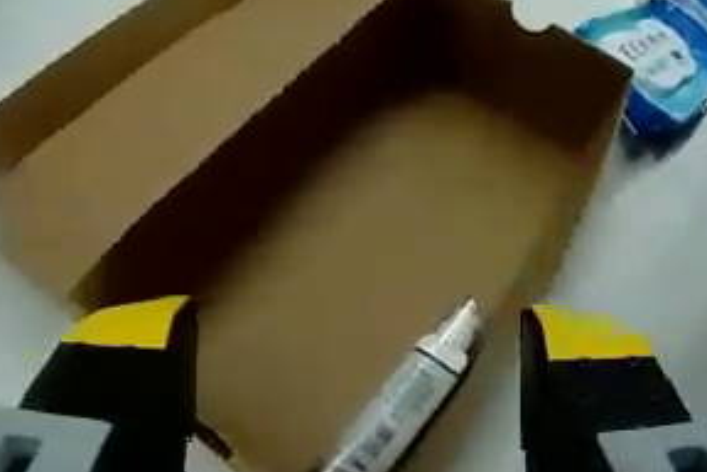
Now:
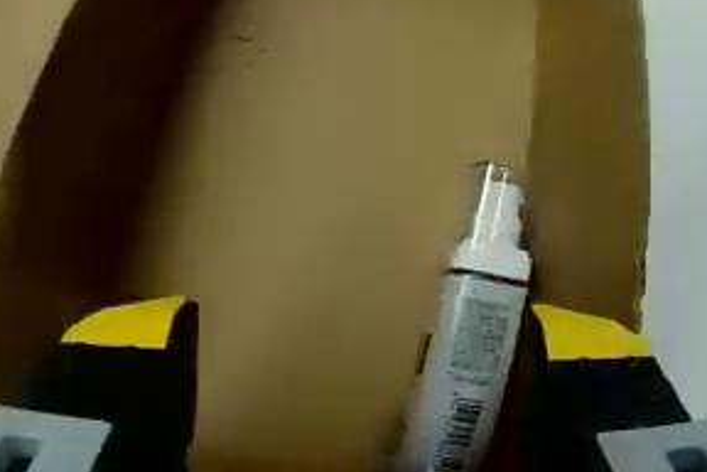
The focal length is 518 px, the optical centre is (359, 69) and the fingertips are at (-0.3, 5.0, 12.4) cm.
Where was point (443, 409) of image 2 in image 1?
[372, 426]
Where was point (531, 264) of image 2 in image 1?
[466, 365]
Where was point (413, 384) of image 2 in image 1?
[360, 411]
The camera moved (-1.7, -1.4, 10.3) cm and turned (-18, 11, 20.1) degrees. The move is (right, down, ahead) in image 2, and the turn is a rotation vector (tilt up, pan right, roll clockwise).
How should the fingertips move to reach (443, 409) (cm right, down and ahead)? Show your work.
In image 1: (372, 426)
Lens distortion: too large to triangulate
Depth ≈ 13.4 cm
Right of the camera ≈ 2.6 cm
Down from the camera ≈ 10.5 cm
Offset = (right, down, depth) - fingertips = (2.6, 10.5, 13.4) - (-0.3, 5.0, 12.4) = (2.9, 5.5, 1.0) cm
Between the fingers? no
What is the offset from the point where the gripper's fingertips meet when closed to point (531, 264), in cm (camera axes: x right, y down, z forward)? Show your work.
In image 1: (466, 365)
Lens distortion: too large to triangulate
Depth ≈ 15.8 cm
Right of the camera ≈ 5.7 cm
Down from the camera ≈ 6.5 cm
Offset = (right, down, depth) - fingertips = (5.7, 6.5, 15.8) - (-0.3, 5.0, 12.4) = (6.0, 1.5, 3.4) cm
Between the fingers? no
